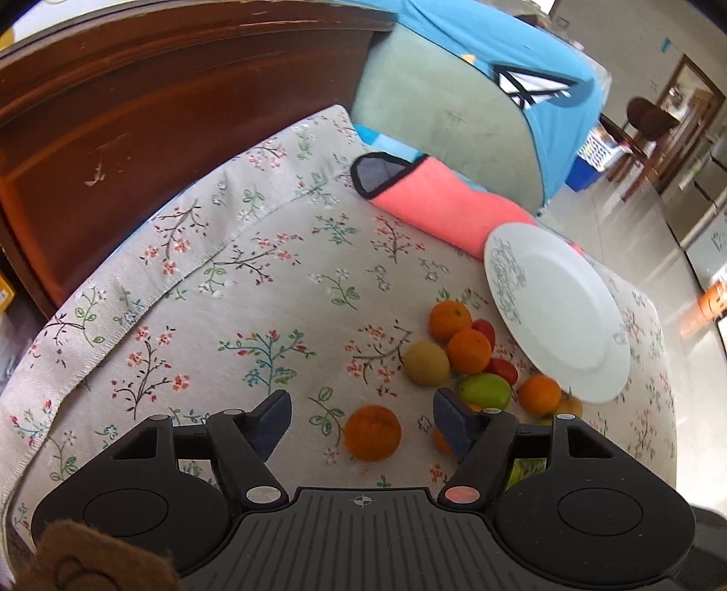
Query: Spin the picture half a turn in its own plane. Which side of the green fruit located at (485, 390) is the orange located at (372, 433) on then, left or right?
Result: right
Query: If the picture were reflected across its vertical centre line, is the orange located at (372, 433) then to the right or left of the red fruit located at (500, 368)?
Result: right
